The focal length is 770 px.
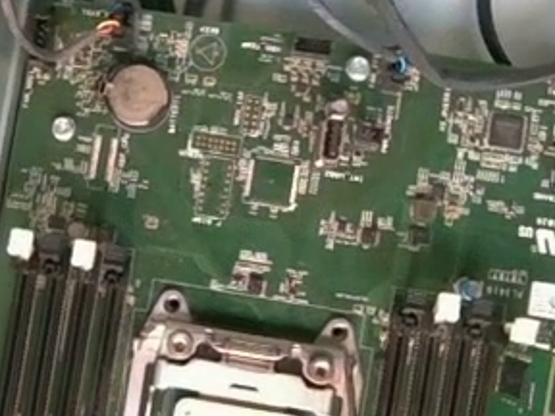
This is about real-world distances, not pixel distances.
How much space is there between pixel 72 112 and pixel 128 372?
0.293 ft

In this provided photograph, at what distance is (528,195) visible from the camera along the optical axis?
261mm

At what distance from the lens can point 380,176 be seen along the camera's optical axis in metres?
0.26

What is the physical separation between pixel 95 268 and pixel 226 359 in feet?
0.17

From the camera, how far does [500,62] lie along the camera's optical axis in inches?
10.51

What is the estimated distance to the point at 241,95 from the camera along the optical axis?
0.26 metres

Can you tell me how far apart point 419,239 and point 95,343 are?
11.2cm

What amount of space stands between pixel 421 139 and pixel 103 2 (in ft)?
0.40

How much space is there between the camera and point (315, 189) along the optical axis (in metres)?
0.26

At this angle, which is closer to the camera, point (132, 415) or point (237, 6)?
point (132, 415)

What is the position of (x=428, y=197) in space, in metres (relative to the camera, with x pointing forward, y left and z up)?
(0.259, -0.049, 0.003)

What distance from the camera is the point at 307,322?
0.835 ft

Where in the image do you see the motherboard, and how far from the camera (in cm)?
[361, 191], 25.8 cm

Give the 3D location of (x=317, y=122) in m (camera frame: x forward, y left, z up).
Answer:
(0.258, -0.013, 0.028)

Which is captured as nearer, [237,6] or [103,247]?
[103,247]

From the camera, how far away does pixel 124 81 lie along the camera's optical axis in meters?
0.25

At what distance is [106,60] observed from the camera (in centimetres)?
25.5
